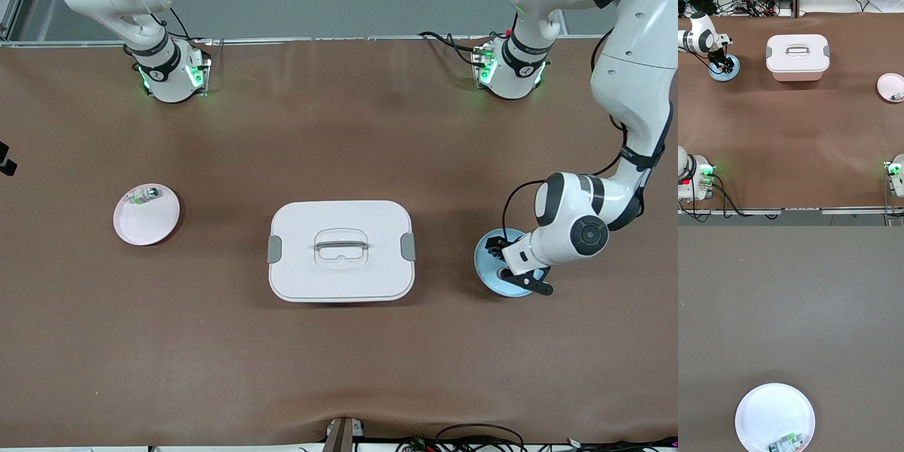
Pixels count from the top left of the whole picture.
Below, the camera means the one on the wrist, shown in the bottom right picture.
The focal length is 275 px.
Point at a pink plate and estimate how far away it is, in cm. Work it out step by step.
Position in the image: (756, 407)
Endpoints: (747, 393), (803, 450)
Apparent span = √((803 - 747)² + (450 - 393)²) = 80 px
Actual span ≈ 18.2 cm
Distance from the camera = focal length × actual span / apparent span = 275 × 18.2 / 80 = 62.6 cm
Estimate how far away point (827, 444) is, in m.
0.650
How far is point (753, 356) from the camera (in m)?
0.633
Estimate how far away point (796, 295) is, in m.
0.617
